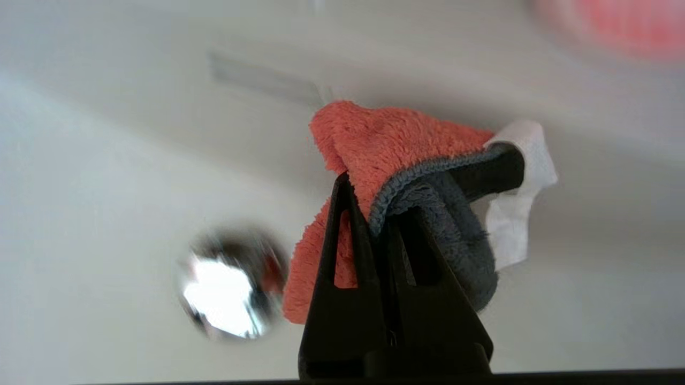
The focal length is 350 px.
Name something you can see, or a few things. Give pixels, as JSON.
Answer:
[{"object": "towel", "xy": [396, 145]}]

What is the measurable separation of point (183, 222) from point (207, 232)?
0.066ft

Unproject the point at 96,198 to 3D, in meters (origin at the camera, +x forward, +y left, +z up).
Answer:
(0.252, 0.183, -0.004)

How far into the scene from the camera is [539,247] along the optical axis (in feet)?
0.727

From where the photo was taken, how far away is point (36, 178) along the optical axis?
24.9 cm

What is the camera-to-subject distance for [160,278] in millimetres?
245

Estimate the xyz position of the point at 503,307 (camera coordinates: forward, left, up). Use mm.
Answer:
(234, -109, -78)

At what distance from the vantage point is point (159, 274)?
0.246 m

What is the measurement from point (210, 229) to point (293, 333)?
97mm

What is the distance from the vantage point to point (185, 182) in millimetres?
260

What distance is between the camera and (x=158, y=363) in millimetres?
233

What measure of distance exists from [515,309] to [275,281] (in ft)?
0.538

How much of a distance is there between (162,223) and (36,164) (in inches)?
3.99

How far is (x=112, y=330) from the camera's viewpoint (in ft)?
0.771

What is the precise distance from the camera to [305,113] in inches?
7.42
